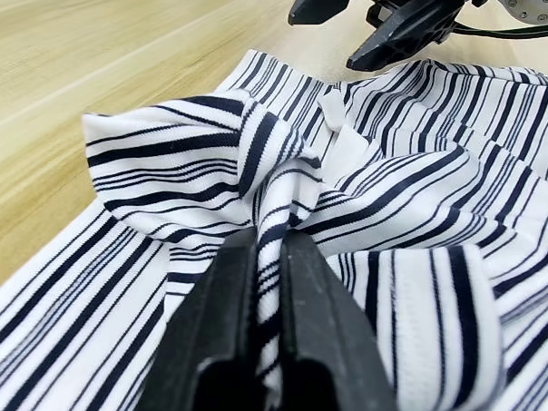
### What distance is pixel x=437, y=292 from the camera at? I need it in cm. No need to be exact.
In camera coordinates, pixel x=437, y=292 has a depth of 7 cm.

### What distance is pixel x=81, y=307 from the camera at? I need it in cm. No need to be exact.
In camera coordinates, pixel x=81, y=307 has a depth of 9 cm.

### What distance is pixel x=126, y=220 from the camera at? I need it in cm. No need to be exact.
In camera coordinates, pixel x=126, y=220 has a depth of 10 cm.

### What distance is pixel x=180, y=106 from the camera at? I need it in cm. No need to be exact.
In camera coordinates, pixel x=180, y=106 has a depth of 10 cm.

### What distance is pixel x=44, y=357 from the camera at? I need it in cm. No need to be exact.
In camera coordinates, pixel x=44, y=357 has a depth of 8 cm.

